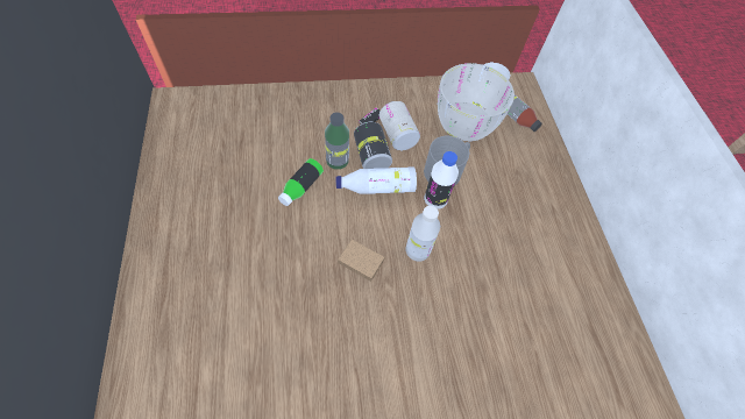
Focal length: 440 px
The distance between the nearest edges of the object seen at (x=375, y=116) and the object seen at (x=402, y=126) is 1.3 cm.
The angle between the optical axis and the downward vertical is 31°.
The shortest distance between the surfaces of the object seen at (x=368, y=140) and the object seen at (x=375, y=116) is 3.7 cm.
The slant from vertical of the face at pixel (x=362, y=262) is 90°.
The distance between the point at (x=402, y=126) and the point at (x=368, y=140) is 9.5 cm.
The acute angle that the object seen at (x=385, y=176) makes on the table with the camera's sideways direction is 5°.
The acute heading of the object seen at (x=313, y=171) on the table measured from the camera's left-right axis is 57°.
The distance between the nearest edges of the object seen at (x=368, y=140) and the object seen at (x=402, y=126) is 1.1 cm.
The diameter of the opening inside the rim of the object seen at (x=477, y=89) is 17.9 cm.
